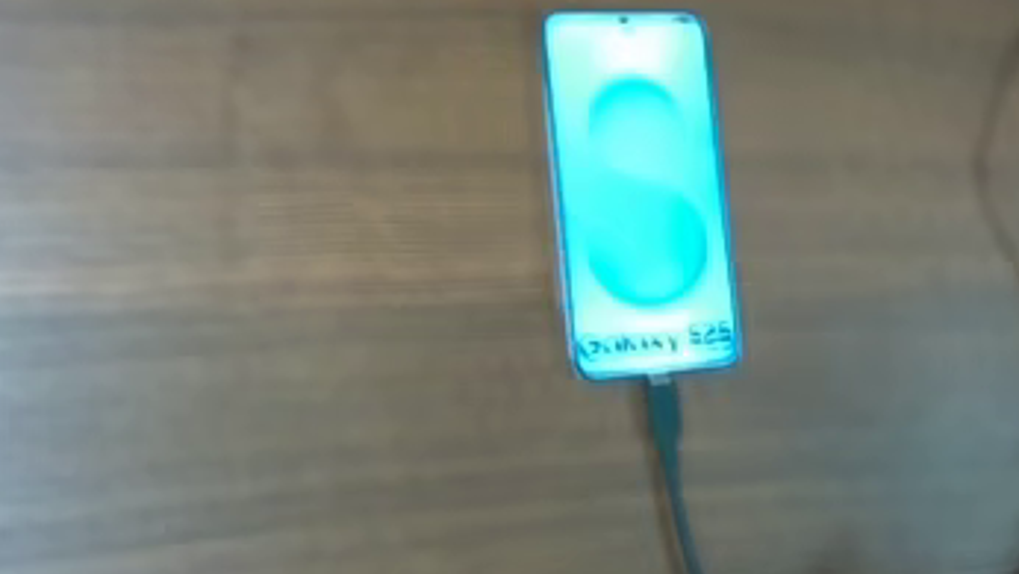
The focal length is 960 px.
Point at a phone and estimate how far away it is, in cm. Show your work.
Position in the image: (640, 192)
Endpoints: (623, 13), (656, 376)
Size in the image = sqrt((656 - 623)**2 + (376 - 13)**2) = 364 px
True size ~ 14.8 cm
Depth = focal length * true size / size in the image = 960 * 14.8 / 364 = 39.0 cm
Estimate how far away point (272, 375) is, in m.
0.344
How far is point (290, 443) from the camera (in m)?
0.344
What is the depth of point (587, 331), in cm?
37.4
